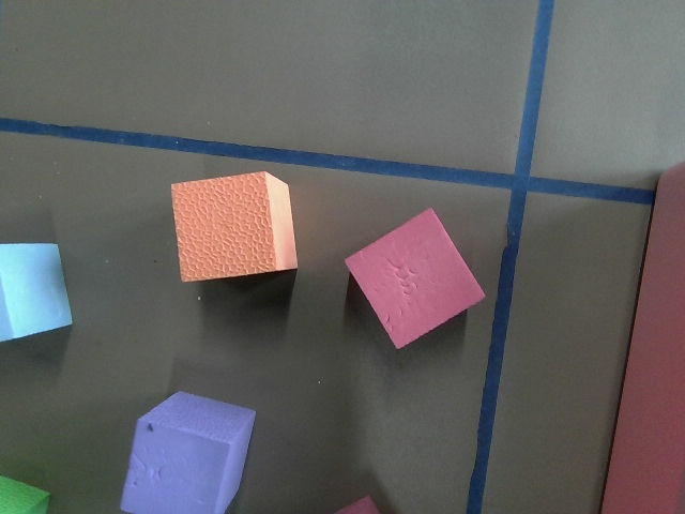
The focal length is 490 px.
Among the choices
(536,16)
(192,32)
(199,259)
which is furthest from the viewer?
(192,32)

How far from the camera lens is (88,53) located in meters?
0.36

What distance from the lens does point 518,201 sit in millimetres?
337

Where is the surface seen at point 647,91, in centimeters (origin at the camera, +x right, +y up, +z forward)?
(20.2, 10.9, 32.9)

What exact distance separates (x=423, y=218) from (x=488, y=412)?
15.1 centimetres

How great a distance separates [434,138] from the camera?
342mm

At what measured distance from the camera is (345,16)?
0.35 m

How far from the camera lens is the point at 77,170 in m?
0.37

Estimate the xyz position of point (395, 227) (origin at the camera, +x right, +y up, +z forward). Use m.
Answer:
(0.036, 0.019, 0.346)

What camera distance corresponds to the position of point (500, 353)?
340 mm

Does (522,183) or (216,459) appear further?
(522,183)

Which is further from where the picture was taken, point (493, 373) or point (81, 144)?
point (81, 144)

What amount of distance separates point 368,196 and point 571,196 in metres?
0.14

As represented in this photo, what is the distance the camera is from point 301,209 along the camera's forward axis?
1.154 feet

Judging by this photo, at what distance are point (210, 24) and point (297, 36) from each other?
0.211 feet

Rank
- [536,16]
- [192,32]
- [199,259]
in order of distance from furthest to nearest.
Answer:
1. [192,32]
2. [536,16]
3. [199,259]

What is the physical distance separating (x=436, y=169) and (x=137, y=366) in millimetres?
259

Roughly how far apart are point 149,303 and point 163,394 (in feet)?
0.22

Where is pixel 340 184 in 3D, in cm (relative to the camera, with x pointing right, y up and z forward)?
(-0.2, 5.0, 34.9)

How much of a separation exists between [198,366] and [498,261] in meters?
0.23

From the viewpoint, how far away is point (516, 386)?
34.0cm

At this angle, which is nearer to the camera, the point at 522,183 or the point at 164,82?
the point at 522,183

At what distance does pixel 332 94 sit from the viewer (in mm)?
348
